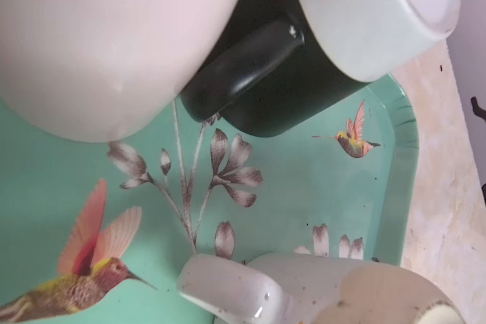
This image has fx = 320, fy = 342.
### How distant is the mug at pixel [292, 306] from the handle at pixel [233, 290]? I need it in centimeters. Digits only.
2.7

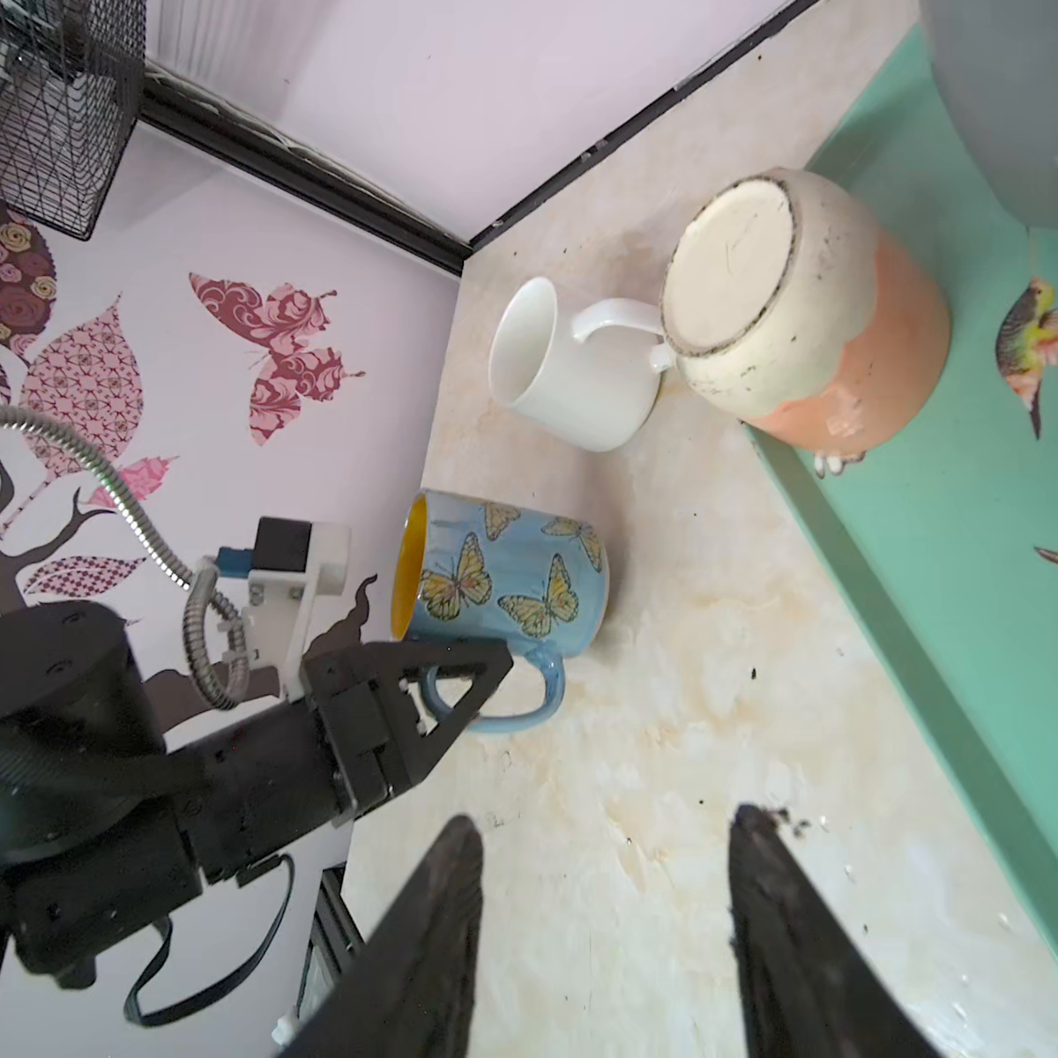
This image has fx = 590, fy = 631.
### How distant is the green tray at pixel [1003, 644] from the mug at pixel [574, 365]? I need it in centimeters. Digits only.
24.5

